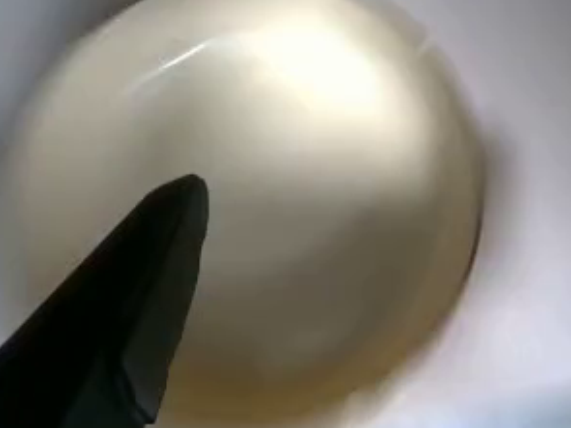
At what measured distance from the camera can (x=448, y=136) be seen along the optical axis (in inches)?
7.54

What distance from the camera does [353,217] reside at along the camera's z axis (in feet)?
0.64

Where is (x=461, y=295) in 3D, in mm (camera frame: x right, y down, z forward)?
(53, 25, 185)

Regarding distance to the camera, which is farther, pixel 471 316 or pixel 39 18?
pixel 39 18

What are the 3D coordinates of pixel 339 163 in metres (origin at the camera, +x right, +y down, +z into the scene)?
(0.018, -0.016, 0.200)

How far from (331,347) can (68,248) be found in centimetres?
8.1

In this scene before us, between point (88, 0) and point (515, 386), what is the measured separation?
200 mm

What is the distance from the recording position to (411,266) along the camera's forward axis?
189mm

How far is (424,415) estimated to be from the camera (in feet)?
0.58

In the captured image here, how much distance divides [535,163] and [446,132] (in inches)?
1.15

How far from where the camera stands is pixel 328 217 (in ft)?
0.65

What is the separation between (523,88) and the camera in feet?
0.63

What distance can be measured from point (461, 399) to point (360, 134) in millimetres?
86

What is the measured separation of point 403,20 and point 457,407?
0.13 metres

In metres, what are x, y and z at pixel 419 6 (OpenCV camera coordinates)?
(0.045, -0.070, 0.209)

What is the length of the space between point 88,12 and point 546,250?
182 millimetres

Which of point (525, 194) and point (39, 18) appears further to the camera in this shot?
point (39, 18)

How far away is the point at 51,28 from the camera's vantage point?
0.25 m

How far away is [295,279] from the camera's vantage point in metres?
0.20

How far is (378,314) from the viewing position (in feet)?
0.62
